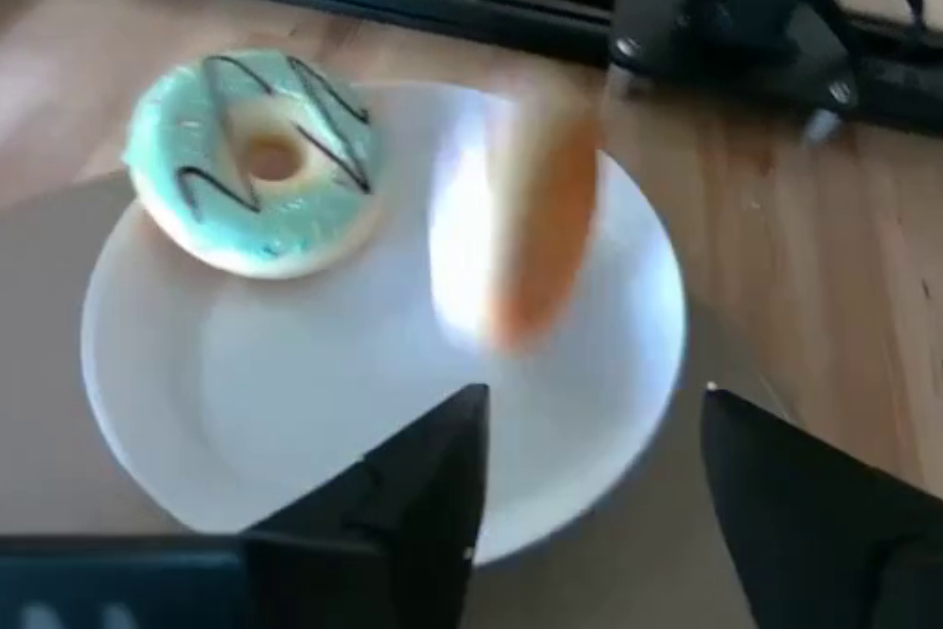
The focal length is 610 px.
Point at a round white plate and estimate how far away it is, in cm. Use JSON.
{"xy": [257, 379], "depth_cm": 19.8}
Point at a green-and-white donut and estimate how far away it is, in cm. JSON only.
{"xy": [253, 148], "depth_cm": 21.7}
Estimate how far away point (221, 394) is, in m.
0.193
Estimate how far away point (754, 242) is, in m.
0.280
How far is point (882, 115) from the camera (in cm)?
33.2
